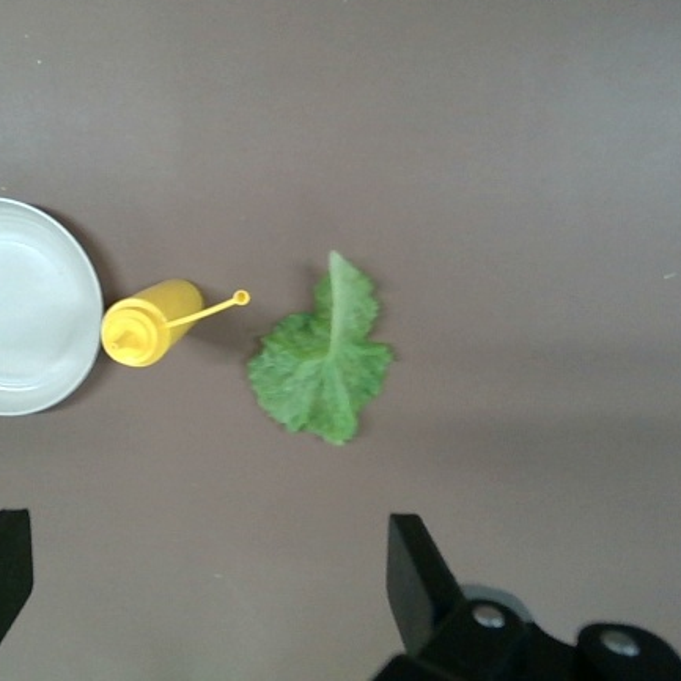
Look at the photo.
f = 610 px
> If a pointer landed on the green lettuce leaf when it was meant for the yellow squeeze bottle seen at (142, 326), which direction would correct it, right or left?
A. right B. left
B.
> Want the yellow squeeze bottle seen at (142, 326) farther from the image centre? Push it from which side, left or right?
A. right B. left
A.
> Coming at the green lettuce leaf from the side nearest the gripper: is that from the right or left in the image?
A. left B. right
A.
